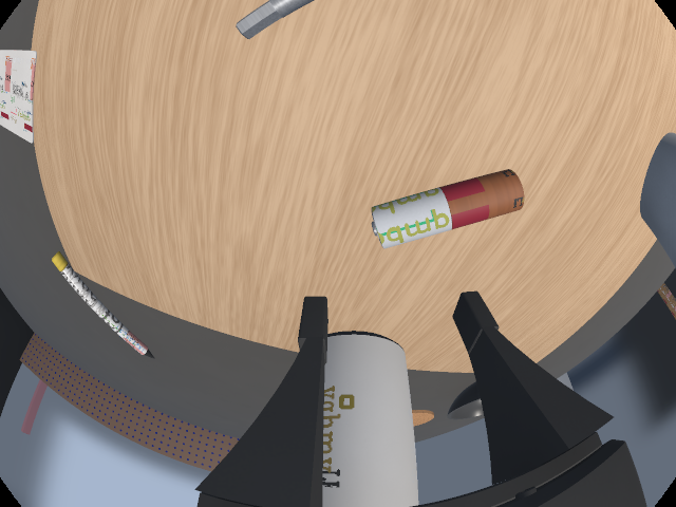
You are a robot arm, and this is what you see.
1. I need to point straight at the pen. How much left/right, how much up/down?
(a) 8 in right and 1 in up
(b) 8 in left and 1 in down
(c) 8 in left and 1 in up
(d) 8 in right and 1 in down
(b) 8 in left and 1 in down
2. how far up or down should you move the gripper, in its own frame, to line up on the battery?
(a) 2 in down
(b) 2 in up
(b) 2 in up
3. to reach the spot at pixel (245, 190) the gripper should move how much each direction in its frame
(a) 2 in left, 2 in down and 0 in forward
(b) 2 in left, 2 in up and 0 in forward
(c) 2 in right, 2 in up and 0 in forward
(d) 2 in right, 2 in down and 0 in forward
(b) 2 in left, 2 in up and 0 in forward
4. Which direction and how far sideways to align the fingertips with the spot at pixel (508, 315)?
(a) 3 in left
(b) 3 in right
(b) 3 in right
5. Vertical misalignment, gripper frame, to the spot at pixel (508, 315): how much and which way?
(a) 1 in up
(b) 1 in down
(b) 1 in down
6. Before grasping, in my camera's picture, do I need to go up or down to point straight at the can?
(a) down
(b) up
(a) down
